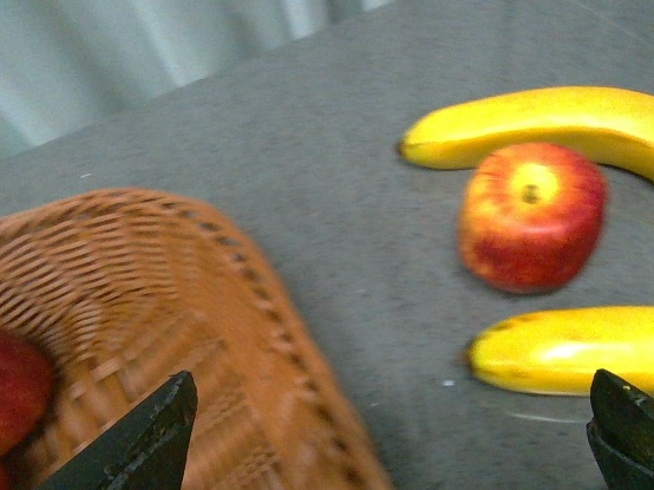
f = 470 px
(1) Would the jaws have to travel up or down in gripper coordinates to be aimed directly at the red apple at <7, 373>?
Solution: Down.
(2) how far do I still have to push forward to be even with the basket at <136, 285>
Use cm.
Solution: 16 centimeters.
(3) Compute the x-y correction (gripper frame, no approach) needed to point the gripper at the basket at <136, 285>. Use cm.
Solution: Left: 13 centimeters and down: 7 centimeters.
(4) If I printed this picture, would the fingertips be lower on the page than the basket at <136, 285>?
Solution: Yes.
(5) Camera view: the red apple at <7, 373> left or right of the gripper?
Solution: Left.
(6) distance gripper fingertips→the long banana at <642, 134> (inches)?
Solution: 10 inches.
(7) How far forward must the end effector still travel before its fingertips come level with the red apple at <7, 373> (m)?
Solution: 0.09 meters.
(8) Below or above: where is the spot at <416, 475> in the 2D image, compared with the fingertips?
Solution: Below.
